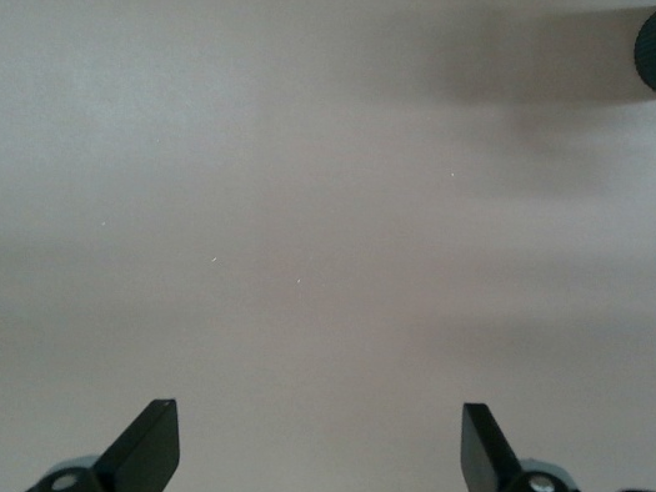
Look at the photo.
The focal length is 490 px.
camera depth of the spot at pixel x=592, y=471	22.8 inches
the spot at pixel x=146, y=127 depth from viewpoint	21.0 inches
dist the spot at pixel x=83, y=284 to the spot at pixel x=146, y=127	7.7 inches
the spot at pixel x=220, y=88 distance from viewpoint	20.5 inches
the spot at pixel x=536, y=189 to the spot at pixel x=584, y=202 straight line	2.2 inches
est. distance the spot at pixel x=592, y=471 to the spot at pixel x=246, y=342	17.9 inches
the spot at pixel x=584, y=202 range from camera	20.5 inches
